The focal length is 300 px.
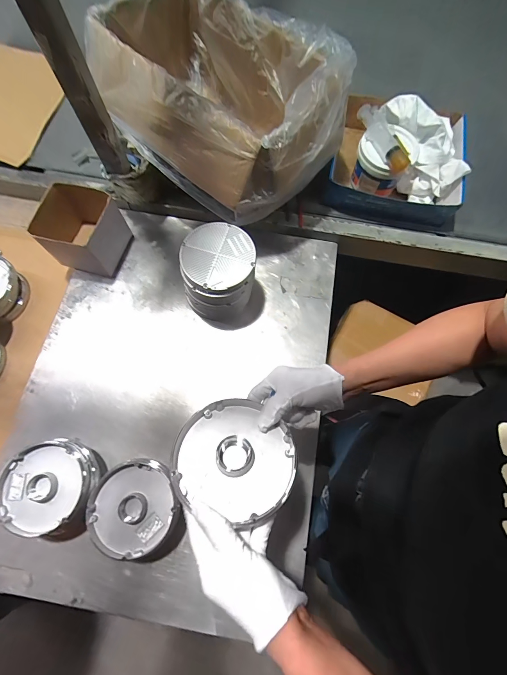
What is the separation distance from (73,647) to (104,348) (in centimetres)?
146.8

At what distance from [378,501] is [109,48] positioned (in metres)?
0.881

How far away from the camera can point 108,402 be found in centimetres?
62.6

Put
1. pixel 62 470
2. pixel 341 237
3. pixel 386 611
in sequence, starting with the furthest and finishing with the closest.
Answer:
pixel 341 237, pixel 62 470, pixel 386 611

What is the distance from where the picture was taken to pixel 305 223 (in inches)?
29.33

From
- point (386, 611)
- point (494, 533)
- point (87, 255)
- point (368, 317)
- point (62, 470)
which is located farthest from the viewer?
point (368, 317)

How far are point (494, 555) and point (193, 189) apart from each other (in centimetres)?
69.8

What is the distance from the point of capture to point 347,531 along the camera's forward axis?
347mm

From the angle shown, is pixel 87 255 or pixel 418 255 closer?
pixel 87 255

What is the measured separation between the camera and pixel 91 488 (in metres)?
0.532

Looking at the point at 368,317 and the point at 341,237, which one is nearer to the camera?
the point at 341,237

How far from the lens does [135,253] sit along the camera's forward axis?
0.741m

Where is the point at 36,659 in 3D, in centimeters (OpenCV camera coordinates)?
(-86.7, 128.6, 120.5)

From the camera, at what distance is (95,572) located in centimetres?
52.4

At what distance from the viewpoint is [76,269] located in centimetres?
72.5

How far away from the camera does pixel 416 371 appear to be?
37.9cm

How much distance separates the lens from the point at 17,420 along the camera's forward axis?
0.614 m

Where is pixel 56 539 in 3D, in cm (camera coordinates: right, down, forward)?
(-35.1, 36.1, 53.8)

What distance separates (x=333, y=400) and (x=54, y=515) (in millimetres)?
485

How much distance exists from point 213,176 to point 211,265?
0.177 meters

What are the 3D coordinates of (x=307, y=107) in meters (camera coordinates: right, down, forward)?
(0.094, -0.406, 0.531)

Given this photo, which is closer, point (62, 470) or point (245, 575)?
point (245, 575)

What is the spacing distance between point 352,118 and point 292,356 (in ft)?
2.373
